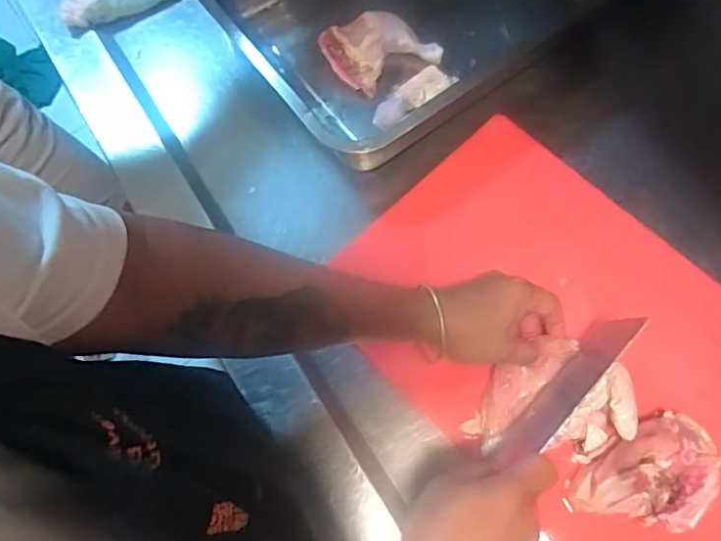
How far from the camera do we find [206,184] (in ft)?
2.16

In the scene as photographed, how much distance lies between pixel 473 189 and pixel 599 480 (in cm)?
31.0

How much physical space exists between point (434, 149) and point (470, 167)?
0.325 feet

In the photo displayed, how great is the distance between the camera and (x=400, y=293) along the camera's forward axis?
460mm

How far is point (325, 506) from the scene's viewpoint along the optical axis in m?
0.52

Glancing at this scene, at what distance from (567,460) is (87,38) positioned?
2.526 ft

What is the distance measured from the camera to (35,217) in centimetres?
30.0

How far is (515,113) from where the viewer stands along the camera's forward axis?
667 millimetres

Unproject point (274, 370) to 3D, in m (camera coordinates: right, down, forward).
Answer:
(-0.083, 0.099, 0.568)

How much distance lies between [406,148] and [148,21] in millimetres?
408

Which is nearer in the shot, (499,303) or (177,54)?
(499,303)

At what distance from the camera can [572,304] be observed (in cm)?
55.3

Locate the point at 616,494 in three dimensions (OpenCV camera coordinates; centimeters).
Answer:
(22.6, 19.6, 46.6)

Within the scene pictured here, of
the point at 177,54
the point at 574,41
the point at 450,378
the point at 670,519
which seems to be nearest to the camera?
the point at 670,519

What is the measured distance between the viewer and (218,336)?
412 millimetres

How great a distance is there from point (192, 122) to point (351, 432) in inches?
16.62

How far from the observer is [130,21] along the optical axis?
0.78m

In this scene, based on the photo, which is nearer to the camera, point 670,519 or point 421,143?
point 670,519

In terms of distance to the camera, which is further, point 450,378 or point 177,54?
point 177,54

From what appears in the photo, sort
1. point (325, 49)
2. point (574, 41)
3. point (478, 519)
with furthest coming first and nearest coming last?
point (325, 49)
point (574, 41)
point (478, 519)

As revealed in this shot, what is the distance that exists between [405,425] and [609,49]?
0.47 meters

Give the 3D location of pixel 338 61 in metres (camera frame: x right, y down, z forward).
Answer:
(-0.022, -0.257, 0.685)

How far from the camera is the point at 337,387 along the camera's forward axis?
22.22 inches
